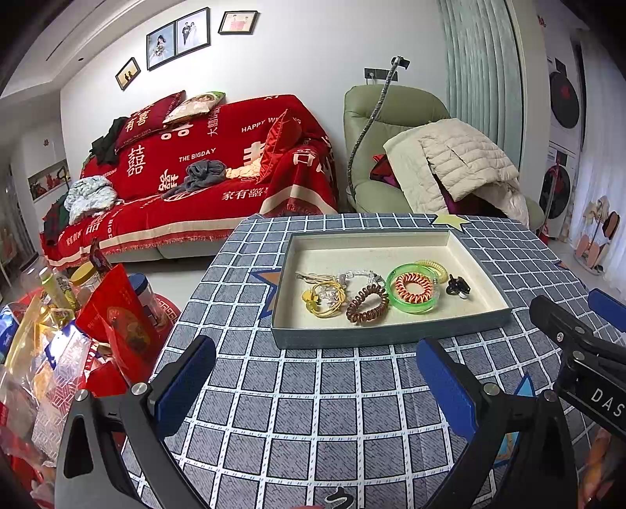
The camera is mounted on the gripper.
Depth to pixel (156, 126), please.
1292 millimetres.
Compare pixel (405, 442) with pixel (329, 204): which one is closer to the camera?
Pixel (405, 442).
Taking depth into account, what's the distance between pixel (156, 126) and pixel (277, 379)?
1975 millimetres.
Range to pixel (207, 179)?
1220 millimetres.
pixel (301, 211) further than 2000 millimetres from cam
No.
